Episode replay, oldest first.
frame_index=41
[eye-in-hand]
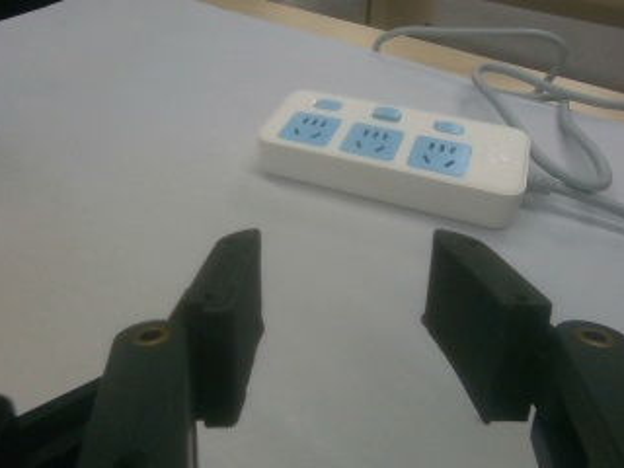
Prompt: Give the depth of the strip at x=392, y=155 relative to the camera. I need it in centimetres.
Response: 25.7 centimetres

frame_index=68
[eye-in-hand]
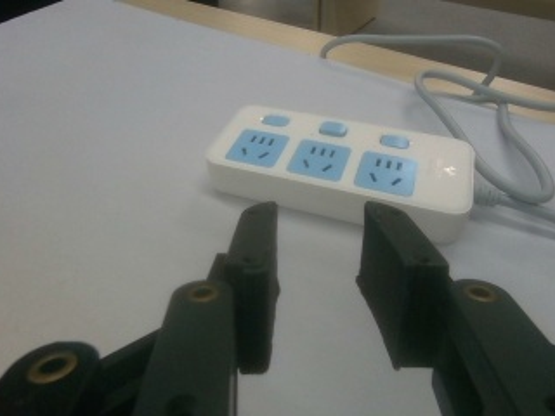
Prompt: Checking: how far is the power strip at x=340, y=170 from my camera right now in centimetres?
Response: 23.0 centimetres

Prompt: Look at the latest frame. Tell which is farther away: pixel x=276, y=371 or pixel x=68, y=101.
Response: Pixel x=68, y=101

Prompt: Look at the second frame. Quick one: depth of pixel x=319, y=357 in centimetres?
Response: 18.3 centimetres

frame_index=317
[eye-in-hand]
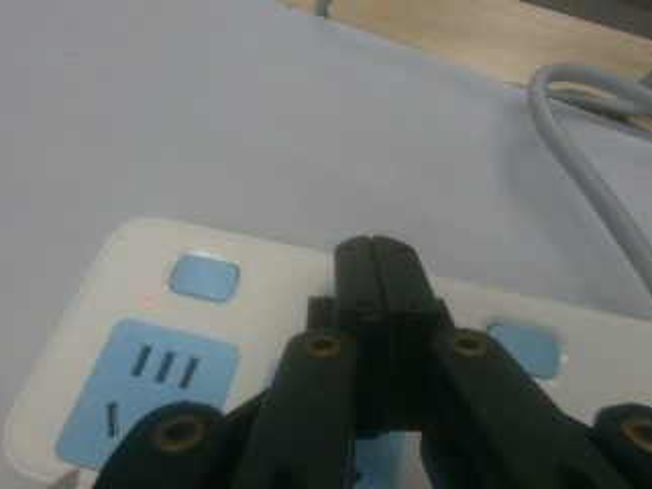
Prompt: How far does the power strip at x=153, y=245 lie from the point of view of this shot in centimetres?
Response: 12.6 centimetres

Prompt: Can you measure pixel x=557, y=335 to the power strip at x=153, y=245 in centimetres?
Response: 11.1 centimetres

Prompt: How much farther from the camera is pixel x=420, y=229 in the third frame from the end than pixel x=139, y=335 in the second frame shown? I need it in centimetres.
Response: 5.9 centimetres

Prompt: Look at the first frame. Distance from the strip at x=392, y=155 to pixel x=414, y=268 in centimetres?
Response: 7.1 centimetres

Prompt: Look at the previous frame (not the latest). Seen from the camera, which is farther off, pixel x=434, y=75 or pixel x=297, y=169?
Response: Pixel x=434, y=75

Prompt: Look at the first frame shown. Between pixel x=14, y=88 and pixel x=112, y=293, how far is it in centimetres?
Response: 28.6 centimetres

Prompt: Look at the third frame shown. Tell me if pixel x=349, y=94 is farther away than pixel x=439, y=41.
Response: No

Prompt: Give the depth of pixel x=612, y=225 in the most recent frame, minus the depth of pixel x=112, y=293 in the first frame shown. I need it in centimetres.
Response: -8.8 centimetres

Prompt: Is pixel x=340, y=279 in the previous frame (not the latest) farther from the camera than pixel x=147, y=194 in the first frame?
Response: No

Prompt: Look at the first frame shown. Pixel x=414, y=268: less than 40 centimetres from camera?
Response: Yes

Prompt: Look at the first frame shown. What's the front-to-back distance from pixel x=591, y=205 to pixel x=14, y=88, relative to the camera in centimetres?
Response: 13.6 centimetres

